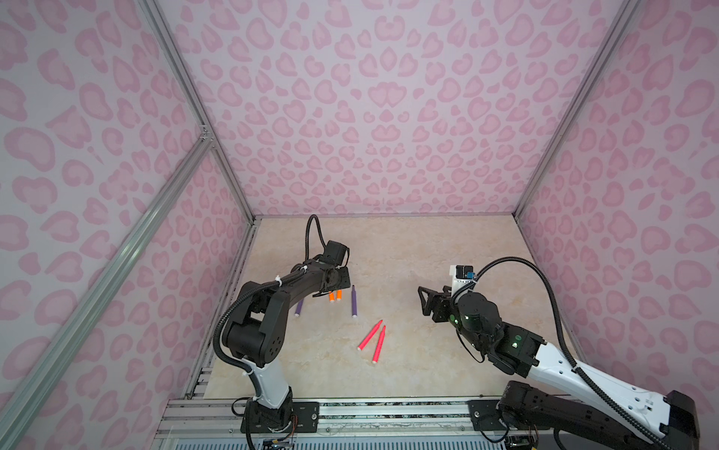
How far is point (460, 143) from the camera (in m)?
1.014
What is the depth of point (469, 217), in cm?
123.5
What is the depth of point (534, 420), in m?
0.617
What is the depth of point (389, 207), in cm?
124.4
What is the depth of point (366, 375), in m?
0.820
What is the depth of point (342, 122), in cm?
95.2
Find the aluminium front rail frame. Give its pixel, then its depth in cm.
(401, 424), 73.9 cm
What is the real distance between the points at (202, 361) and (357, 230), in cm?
70.4
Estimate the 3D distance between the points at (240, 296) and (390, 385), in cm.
52.2
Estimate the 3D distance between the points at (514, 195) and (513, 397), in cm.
82.4
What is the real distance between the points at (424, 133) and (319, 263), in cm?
59.9
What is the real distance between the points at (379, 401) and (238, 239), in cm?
84.2
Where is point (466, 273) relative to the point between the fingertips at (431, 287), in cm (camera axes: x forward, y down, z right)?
-11.7, -5.3, 5.3
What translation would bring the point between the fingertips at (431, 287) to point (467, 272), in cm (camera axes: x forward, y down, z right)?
-11.6, -5.6, 5.6
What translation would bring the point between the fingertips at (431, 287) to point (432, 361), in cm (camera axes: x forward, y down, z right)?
8.8, 23.7, 2.2
